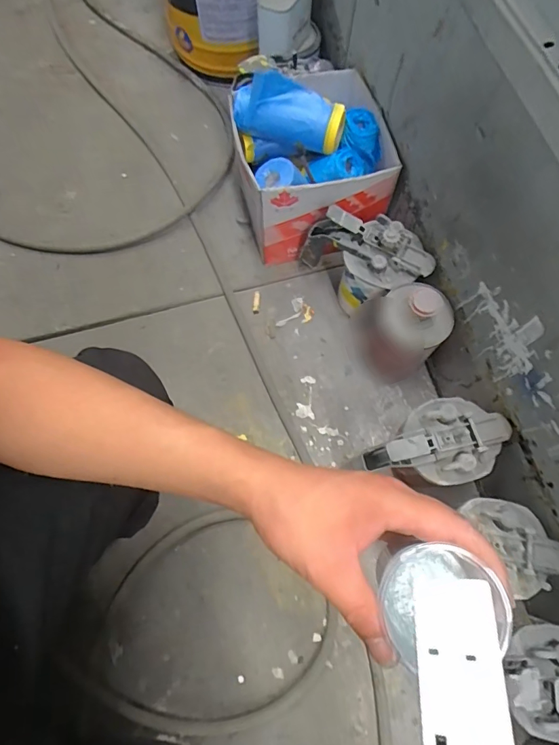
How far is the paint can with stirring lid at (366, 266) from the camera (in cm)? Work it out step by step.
Endpoints: (330, 206), (401, 285)
Actual span ≈ 17.0 cm
Span in the image = √((401 - 330)² + (285 - 206)²) = 106 px
Focal length ≈ 450 px
Distance from the camera = focal length · actual span / span in the image = 450 · 17.0 / 106 = 72.2 cm
